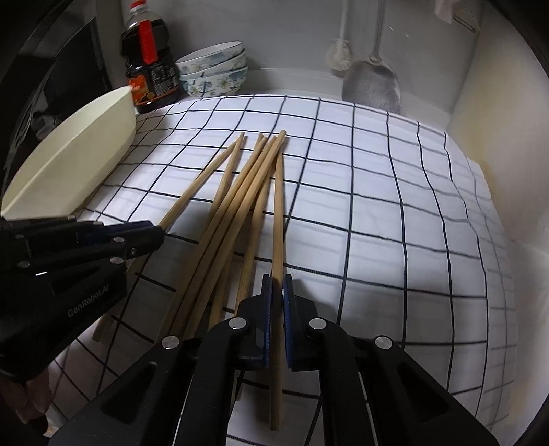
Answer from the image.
Measured from the camera, the spot at pixel <298, 397> is four inches away.
Between the spot at pixel <331, 228> and the spot at pixel <298, 394>, the one more in the foreground is the spot at pixel <298, 394>.
The camera is separated from the spot at pixel <388, 252> by six inches.
Of the spot at pixel <134, 242> and the spot at pixel <176, 266>, the camera is closer to the spot at pixel <134, 242>.
The distance between the camera and the spot at pixel <181, 74> comes out to ten inches.
